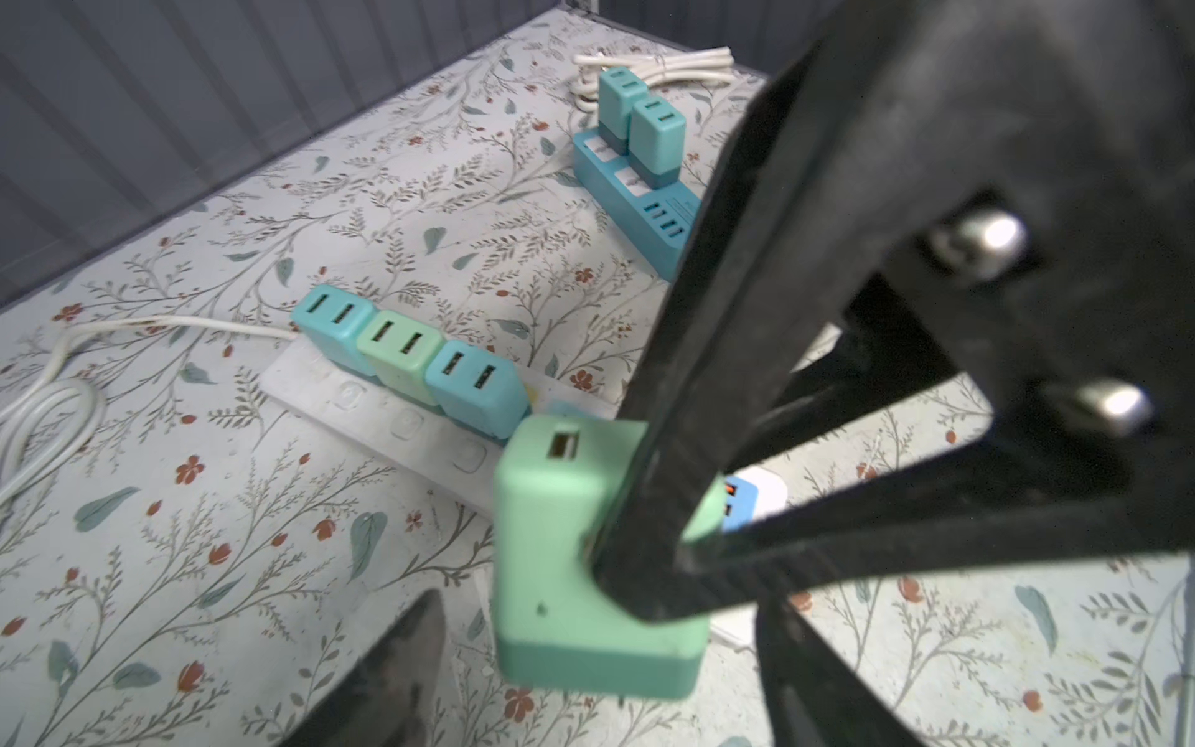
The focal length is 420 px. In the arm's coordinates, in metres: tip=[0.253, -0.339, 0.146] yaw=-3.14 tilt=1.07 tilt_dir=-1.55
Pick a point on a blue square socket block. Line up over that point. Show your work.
Blue square socket block: pixel (620, 86)
Going straight down, the gripper lands at: (595, 616)
Error right in the picture ≈ 0.019 m
Error up in the picture ≈ 0.337 m
Picture right, in the arm's axes = (cos(yaw), sin(yaw)) = (cos(-3.14), sin(-3.14)) = (-1.000, -0.002)
Picture up, in the arm's axes = (-sin(yaw), cos(yaw)) = (0.002, -1.000)
Move = error right * picture right + error up * picture up = 0.019 * (-1.000, -0.002) + 0.337 * (0.002, -1.000) = (-0.018, -0.337) m
Goal = tip + move = (0.253, -0.339) + (-0.018, -0.337) = (0.235, -0.676) m
Distance to move = sqrt((-0.018)^2 + (-0.337)^2) = 0.337 m
Lined up before the move (within 0.02 m)? 0.337 >= 0.02, so no
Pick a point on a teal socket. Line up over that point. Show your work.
Teal socket: pixel (657, 122)
Going straight down, the gripper lands at: (595, 616)
Error right in the picture ≈ 0.042 m
Error up in the picture ≈ 0.290 m
Picture right, in the arm's axes = (cos(yaw), sin(yaw)) = (cos(-3.14), sin(-3.14)) = (-1.000, -0.002)
Picture up, in the arm's axes = (-sin(yaw), cos(yaw)) = (0.002, -1.000)
Move = error right * picture right + error up * picture up = 0.042 * (-1.000, -0.002) + 0.290 * (0.002, -1.000) = (-0.041, -0.290) m
Goal = tip + move = (0.253, -0.339) + (-0.041, -0.290) = (0.212, -0.629) m
Distance to move = sqrt((-0.041)^2 + (-0.290)^2) = 0.293 m
Lined up before the move (within 0.02 m)? 0.293 >= 0.02, so no
